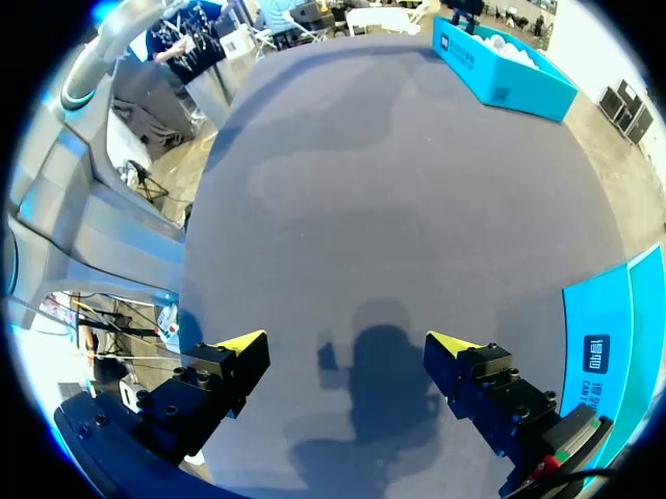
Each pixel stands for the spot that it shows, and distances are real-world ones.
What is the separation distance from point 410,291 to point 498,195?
8.19 inches

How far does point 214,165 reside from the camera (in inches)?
15.20

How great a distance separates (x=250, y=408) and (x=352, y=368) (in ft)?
0.560

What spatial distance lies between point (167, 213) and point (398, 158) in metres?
2.094

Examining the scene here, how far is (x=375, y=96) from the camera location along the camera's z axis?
1.216 feet

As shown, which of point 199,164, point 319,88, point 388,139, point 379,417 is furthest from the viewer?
point 199,164

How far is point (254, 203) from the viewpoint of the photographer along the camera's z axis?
0.332 meters

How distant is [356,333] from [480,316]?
0.159m

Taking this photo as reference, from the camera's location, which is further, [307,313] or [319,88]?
[319,88]

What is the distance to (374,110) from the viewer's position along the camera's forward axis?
1.165 ft

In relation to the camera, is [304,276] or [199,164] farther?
[199,164]

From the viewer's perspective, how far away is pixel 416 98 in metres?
0.354

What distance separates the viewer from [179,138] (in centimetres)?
173.8

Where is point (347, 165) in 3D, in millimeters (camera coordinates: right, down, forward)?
(-1, -141, 323)

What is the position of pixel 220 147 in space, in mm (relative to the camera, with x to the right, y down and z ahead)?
(-299, -255, 405)

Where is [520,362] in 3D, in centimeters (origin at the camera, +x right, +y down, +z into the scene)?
(23.5, 14.5, 20.1)

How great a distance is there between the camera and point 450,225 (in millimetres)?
271

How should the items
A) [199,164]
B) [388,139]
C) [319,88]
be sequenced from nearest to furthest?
[388,139] < [319,88] < [199,164]

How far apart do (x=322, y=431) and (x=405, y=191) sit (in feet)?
1.157

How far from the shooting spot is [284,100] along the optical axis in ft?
1.366

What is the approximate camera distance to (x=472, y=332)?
228 mm

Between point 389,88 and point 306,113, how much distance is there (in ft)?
0.633
